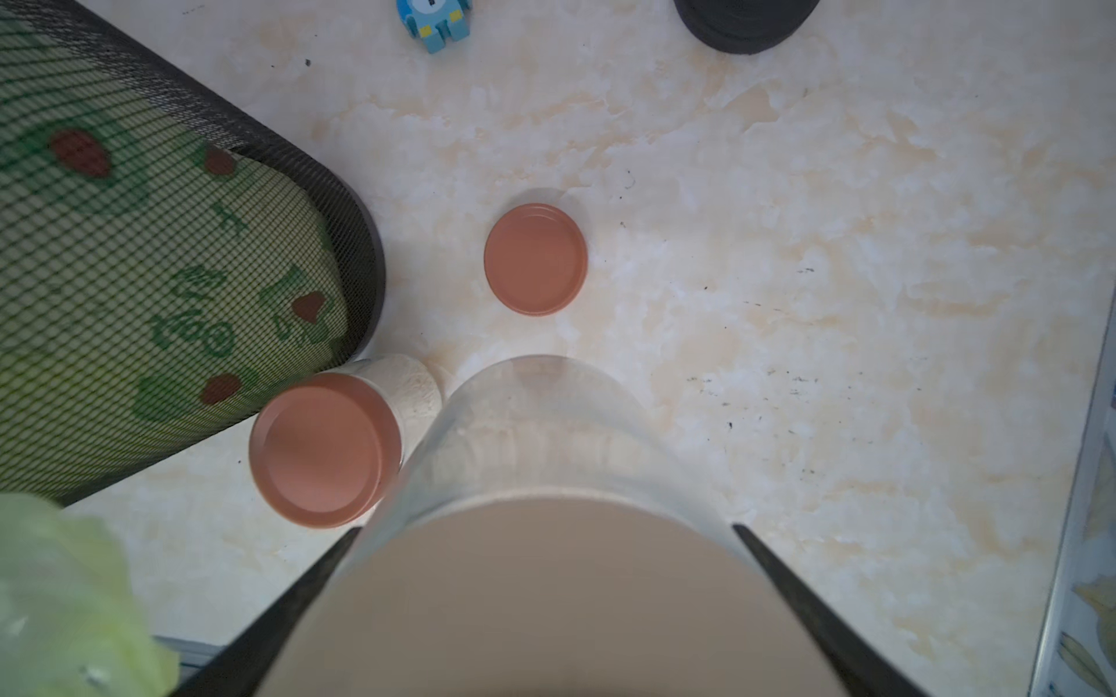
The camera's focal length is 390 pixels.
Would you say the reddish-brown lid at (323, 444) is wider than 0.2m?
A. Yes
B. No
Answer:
B
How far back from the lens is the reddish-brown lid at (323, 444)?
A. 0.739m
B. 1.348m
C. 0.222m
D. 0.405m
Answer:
C
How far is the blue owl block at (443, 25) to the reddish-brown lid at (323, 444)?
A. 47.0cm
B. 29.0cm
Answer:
B
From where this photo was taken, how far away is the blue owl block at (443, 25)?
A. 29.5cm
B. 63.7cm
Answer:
A
